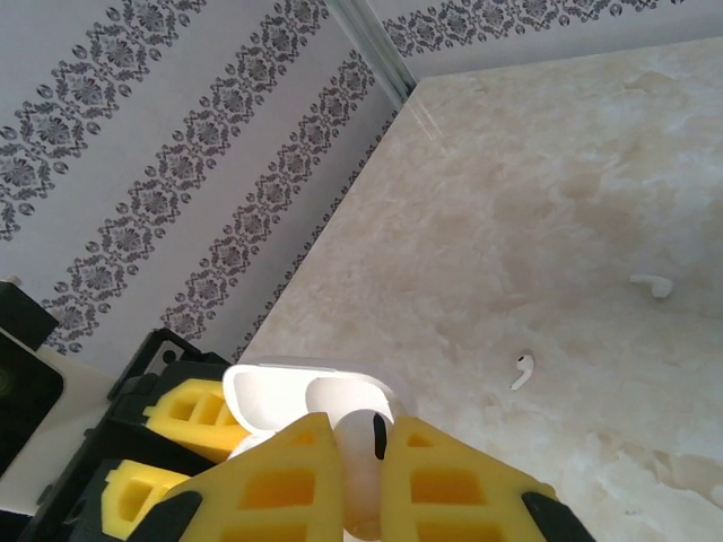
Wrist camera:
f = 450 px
Question: How far off is the marble table at 588,148 from whoever took this picture?
A: 477 mm B: 980 mm C: 4138 mm D: 2014 mm
Answer: A

Question: Is the camera more than 34 mm away from the earbuds at 369,446?
A: Yes B: No
Answer: A

Question: i need the depth for the point at 449,365
A: 218 mm B: 1792 mm C: 888 mm D: 440 mm
Answer: D

Question: Is the point at 191,82 more than 300 mm from where the picture was taken?
A: No B: Yes
Answer: B

Question: From the marble table at 588,148, how far is the earbuds at 369,446?
A: 904 mm B: 1657 mm C: 494 mm
Answer: C

Question: is the point at 312,462 behind the point at 258,180 depth-wise
A: No B: Yes
Answer: A

Question: Is the point at 385,123 less than 2000 mm away from where the picture was taken?
A: Yes B: No
Answer: A

